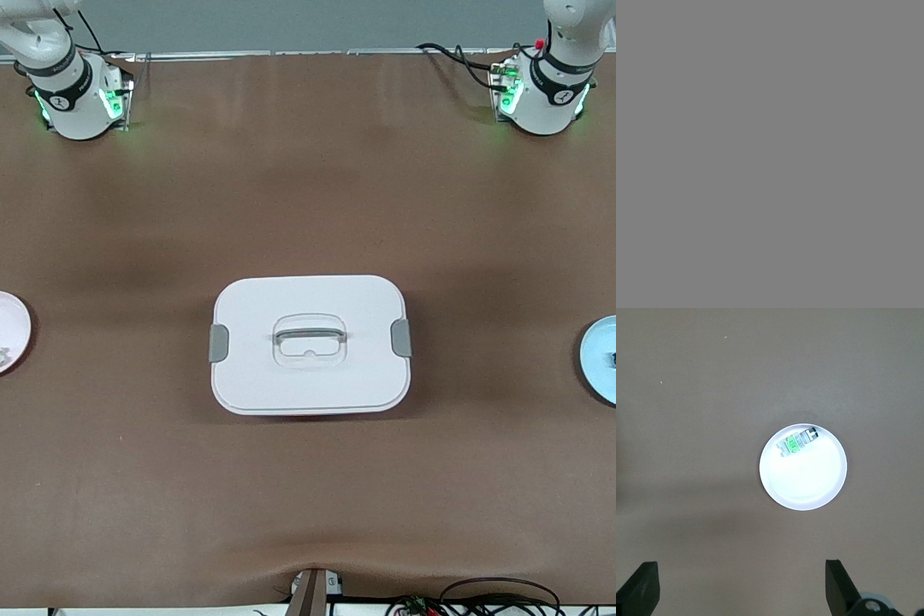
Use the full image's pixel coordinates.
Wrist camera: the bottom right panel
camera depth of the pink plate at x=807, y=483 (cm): 61
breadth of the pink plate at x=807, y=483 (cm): 18
